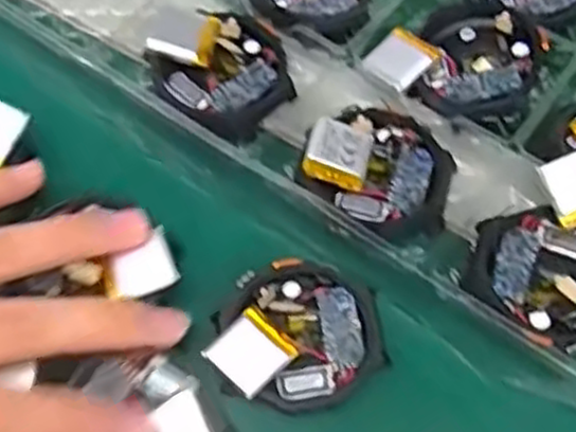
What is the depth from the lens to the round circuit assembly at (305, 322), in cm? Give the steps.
Edge pixels: (208, 358), (388, 358)
True size across the view ≈ 5.8 cm
Size in the image = 388 − 208 = 180 px
Focal length ≈ 790 px
Distance = focal length × true size / size in the image = 790 × 5.8 / 180 = 25.5 cm
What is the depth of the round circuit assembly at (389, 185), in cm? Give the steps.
Edge pixels: (306, 132), (443, 217)
True size across the view ≈ 5.6 cm
Size in the image = √((443 − 306)² + (217 − 132)²) = 161 px
Distance = focal length × true size / size in the image = 790 × 5.6 / 161 = 27.5 cm
